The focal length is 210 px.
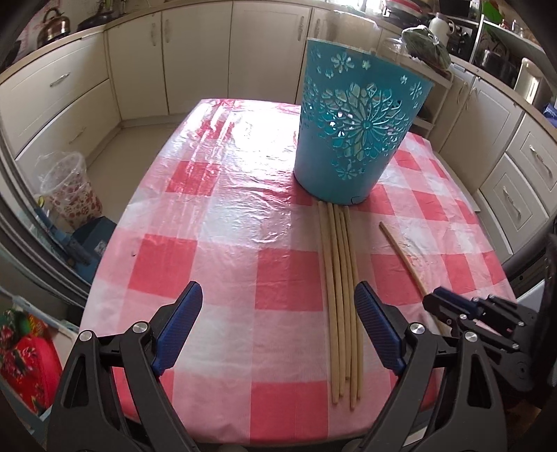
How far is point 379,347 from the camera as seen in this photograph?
75 millimetres

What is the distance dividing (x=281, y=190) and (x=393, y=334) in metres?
0.195

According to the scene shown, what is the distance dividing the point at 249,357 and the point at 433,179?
398 mm

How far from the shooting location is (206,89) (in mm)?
963

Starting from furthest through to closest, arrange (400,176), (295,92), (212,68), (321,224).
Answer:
(295,92) > (212,68) > (400,176) > (321,224)

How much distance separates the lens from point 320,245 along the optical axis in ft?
0.662

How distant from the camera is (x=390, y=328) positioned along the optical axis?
0.237 feet

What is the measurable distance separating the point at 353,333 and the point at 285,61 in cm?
116.0

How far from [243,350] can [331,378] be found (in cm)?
6.9

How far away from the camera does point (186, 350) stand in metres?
0.127

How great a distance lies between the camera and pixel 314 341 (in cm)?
14.5

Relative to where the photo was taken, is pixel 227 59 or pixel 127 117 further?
pixel 127 117

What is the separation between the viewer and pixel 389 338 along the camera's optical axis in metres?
0.069

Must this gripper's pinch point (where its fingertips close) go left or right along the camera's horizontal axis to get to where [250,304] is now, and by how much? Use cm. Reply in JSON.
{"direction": "left", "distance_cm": 2.1}

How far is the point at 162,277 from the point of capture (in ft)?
0.521

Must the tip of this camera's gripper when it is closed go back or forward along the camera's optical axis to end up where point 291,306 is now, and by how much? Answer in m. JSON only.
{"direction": "forward", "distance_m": 0.031}

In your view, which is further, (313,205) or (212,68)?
(212,68)

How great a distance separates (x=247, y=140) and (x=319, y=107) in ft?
0.505

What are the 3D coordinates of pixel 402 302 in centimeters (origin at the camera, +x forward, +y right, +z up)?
(17.1, 12.0, -7.4)

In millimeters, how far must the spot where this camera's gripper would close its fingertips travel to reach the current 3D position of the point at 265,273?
47

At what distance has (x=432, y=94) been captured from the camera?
79.5 centimetres

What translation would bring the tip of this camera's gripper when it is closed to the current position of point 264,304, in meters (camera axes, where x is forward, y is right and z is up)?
(0.030, -0.009, -0.027)

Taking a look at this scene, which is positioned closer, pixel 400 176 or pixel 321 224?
pixel 321 224

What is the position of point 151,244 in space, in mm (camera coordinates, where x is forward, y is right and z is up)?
(174, -117, -17)

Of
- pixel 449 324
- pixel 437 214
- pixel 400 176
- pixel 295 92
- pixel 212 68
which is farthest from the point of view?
pixel 295 92

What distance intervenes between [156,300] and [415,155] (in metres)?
0.470

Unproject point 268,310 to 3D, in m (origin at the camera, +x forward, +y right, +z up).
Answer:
(0.158, -0.007, -0.065)
